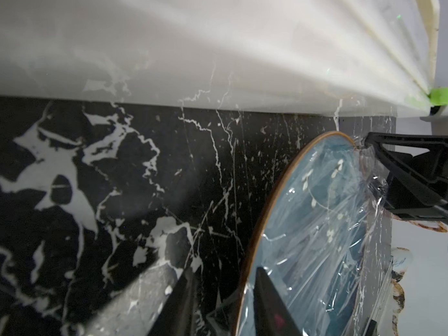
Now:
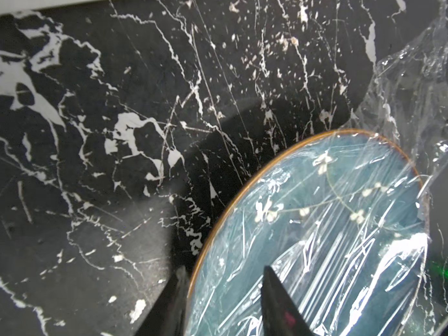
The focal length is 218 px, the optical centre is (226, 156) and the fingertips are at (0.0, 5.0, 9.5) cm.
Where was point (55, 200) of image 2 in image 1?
out of view
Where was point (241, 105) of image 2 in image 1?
[254, 212]
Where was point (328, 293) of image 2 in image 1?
out of view
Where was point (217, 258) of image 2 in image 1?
out of view
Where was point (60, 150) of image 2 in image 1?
[81, 264]
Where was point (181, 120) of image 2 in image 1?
[209, 225]
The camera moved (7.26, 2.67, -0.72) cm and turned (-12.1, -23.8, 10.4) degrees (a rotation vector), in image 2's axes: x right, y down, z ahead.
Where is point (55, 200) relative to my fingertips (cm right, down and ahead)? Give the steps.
Match in image 1: out of view, so can't triangulate
Depth by eye ≈ 11.0 cm
Right of the camera = (x - centre x) * depth / focal length = (55 - 226) * 11.0 / 218 = -8.6 cm
Down from the camera = (y - centre y) * depth / focal length = (200 - 156) * 11.0 / 218 = 2.2 cm
From the fingertips = (right, down, depth) - fingertips = (-8.6, 2.2, 11.0) - (0.0, 5.0, 9.5) = (-8.6, -2.8, 1.5) cm
Would closing now pinch that exact spot? no
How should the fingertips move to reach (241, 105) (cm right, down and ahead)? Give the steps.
Match in image 1: (254, 212)
Lens distortion: small
With the camera's turn undone = (254, 212) rotated by (12.1, 23.8, -10.4) degrees = (362, 154)
Shift in x = 362 - 241 = 121 px
Pixels from centre = 362 - 226 = 136 px
Depth = (focal length * move right - pixels from centre * move ahead) / shift = (218 * 7.26 - 136 * (-0.72)) / 121 = (1582.68 - (-97.92)) / 121 = 1680.6 / 121 = 13.9 cm
Right of the camera ≈ 1.0 cm
Down from the camera ≈ -3.1 cm
From the fingertips = (right, down, depth) - fingertips = (1.0, -3.1, 13.9) - (0.0, 5.0, 9.5) = (1.0, -8.1, 4.4) cm
Would closing now pinch that exact spot? no
